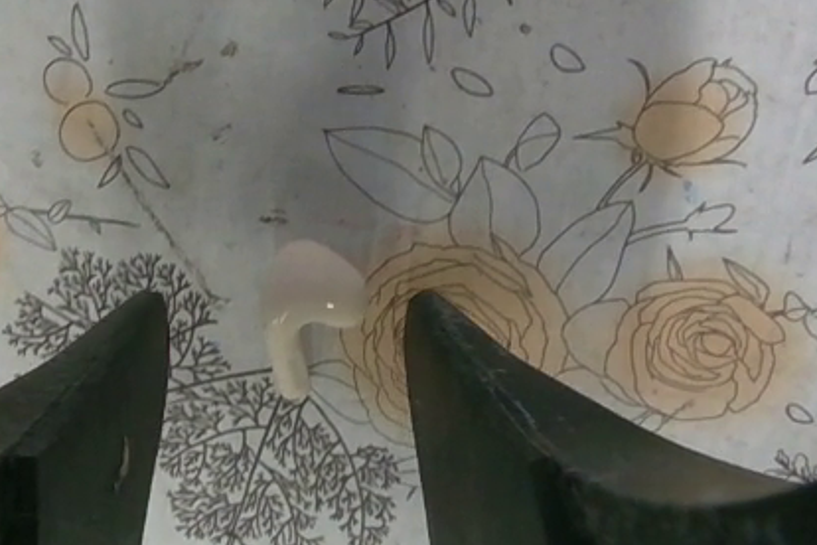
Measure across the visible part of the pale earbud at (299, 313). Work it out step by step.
Real span ≈ 2.4 cm
Edge pixels: (269, 359), (338, 257)
Span in pixels = √((338 - 269)² + (359 - 257)²) = 123 px
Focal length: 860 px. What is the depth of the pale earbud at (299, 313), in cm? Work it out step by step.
Depth = focal length × real span / span in pixels = 860 × 2.4 / 123 = 16.8 cm
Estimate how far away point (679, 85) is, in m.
0.136
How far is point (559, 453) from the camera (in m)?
0.079
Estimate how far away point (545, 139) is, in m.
0.143
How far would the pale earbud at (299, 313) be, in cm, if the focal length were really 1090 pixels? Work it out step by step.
Depth = focal length × real span / span in pixels = 1090 × 2.4 / 123 = 21.3 cm
